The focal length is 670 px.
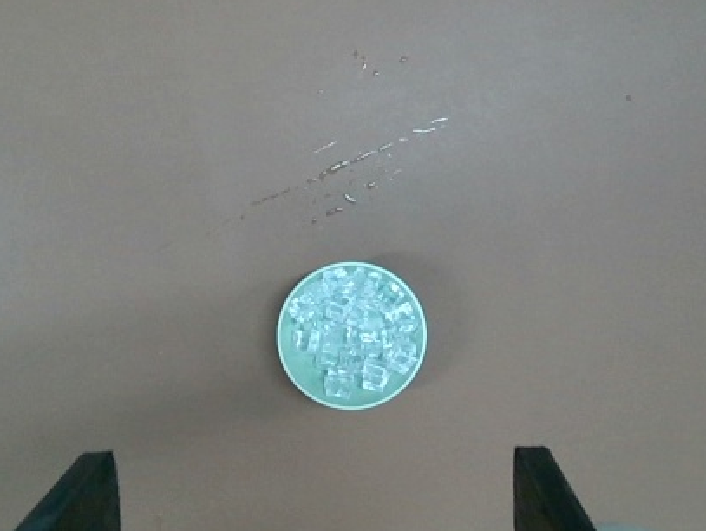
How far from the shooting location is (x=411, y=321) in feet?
2.048

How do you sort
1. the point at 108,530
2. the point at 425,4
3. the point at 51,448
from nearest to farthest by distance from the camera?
1. the point at 108,530
2. the point at 425,4
3. the point at 51,448

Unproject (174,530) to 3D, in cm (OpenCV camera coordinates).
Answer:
(-17.7, 26.1, 68.5)

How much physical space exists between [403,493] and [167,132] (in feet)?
1.386

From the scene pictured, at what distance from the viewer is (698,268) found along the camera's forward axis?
0.657m

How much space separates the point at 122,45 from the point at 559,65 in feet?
1.376

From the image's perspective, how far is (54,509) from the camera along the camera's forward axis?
0.126 m

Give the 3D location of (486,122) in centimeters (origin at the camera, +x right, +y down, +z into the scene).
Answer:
(12.9, -13.8, 63.8)

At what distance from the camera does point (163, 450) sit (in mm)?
675

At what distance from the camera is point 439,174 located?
2.114ft

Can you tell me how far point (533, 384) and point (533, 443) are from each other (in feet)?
0.196

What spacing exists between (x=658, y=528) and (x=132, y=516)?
52.6 centimetres

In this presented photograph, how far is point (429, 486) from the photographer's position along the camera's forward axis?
682mm

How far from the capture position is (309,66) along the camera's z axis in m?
0.630

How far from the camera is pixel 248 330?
26.02 inches

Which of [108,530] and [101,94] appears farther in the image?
[101,94]

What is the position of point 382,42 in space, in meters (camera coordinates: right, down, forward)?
(0.028, -0.213, 0.628)

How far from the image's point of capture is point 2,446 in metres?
0.673

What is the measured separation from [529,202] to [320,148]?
210 mm

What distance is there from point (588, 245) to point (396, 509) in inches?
12.72

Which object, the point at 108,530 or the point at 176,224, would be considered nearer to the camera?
the point at 108,530

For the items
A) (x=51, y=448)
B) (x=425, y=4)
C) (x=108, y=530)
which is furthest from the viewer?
(x=51, y=448)

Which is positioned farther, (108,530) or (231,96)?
(231,96)
